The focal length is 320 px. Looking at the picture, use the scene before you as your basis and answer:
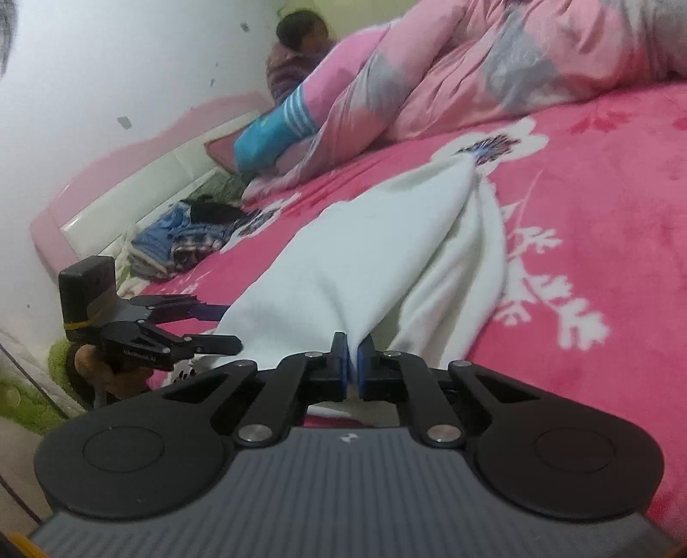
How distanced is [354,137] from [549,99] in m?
0.510

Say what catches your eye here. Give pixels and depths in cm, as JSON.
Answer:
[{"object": "person", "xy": [301, 56], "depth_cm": 107.6}]

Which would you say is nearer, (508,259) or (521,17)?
(508,259)

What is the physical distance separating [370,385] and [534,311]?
0.115 metres

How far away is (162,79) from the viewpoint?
49.43 inches

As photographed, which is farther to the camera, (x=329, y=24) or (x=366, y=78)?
(x=329, y=24)

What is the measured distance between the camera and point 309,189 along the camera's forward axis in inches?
32.05

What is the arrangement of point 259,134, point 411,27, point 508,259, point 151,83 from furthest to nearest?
point 151,83
point 259,134
point 411,27
point 508,259

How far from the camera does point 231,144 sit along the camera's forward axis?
140.9cm

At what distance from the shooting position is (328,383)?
0.088 m

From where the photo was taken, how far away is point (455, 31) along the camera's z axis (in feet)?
2.056

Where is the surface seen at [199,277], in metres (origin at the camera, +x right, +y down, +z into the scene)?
(-0.345, 0.027, 0.668)

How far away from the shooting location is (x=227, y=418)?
0.066m

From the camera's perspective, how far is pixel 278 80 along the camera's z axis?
111.7 cm

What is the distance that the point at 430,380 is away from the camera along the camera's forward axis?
78 mm

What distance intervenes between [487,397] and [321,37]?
1409 mm

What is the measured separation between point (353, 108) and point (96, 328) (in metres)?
0.739

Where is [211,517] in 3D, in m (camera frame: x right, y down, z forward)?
(-0.021, 0.038, 0.033)
